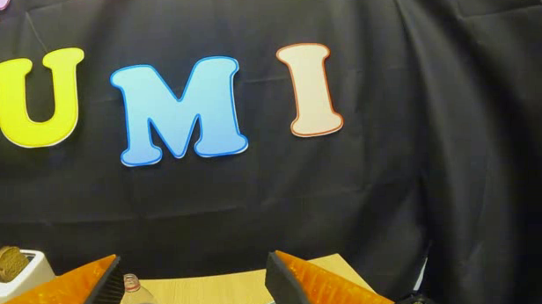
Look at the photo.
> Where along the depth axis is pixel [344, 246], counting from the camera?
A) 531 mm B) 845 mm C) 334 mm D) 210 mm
B)
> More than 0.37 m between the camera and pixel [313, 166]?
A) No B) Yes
B)
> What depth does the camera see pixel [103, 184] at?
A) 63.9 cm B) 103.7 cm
A)
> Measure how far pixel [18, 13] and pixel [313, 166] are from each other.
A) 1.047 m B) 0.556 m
A)
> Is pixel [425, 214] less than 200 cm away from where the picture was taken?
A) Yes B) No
A)
